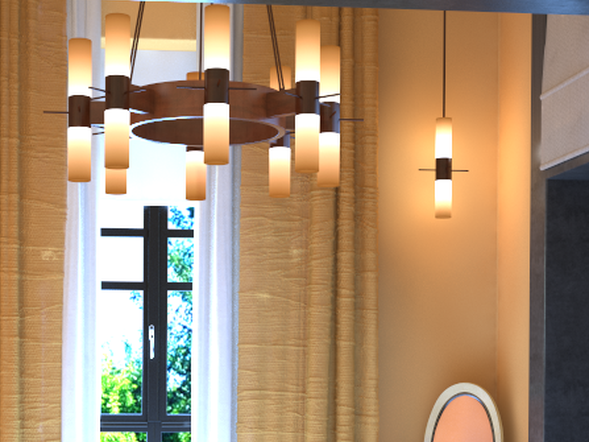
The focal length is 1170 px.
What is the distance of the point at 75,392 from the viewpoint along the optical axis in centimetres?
603

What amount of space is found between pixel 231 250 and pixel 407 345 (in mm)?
1128

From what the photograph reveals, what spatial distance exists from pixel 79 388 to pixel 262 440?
1.02 m

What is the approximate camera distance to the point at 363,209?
6.37 meters

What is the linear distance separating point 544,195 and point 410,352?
1202 mm

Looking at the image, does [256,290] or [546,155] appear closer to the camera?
[546,155]

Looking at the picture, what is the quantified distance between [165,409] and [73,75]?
2.61 meters

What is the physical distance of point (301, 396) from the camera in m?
6.24

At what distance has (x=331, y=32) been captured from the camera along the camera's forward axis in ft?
21.0

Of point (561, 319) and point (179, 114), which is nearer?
point (179, 114)

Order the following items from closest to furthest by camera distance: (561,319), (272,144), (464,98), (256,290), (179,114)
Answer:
(179,114) → (272,144) → (561,319) → (256,290) → (464,98)

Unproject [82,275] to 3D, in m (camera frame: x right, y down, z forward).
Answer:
(-1.13, 0.28, 6.18)

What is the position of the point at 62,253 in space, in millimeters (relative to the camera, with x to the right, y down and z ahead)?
(-1222, 171, 6115)

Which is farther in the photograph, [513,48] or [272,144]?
[513,48]

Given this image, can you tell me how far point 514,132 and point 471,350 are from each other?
1.20m

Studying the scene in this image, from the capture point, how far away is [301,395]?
6242mm

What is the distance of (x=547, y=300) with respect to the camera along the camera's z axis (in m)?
5.81

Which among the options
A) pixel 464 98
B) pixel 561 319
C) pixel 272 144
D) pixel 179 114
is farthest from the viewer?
pixel 464 98

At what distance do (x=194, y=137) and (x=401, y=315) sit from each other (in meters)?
2.16

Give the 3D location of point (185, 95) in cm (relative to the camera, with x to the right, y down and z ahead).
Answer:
(-39, -44, 424)

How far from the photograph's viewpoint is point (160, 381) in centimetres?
651

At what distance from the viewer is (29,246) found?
6076mm

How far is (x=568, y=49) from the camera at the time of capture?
223 inches
